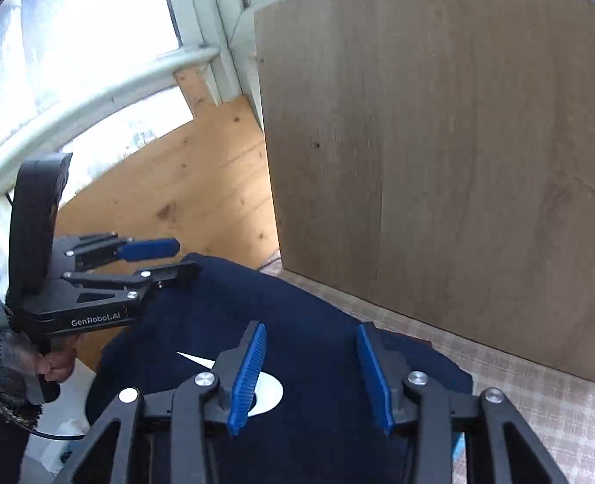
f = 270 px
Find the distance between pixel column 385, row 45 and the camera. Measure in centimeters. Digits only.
20.5

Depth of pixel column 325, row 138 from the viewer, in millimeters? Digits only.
306

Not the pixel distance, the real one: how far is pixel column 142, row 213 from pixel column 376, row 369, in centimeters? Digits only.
32.8

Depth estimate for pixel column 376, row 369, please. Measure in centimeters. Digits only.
8.5

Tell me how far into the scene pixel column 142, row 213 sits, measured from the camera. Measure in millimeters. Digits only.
305

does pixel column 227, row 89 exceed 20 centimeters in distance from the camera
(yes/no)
Yes

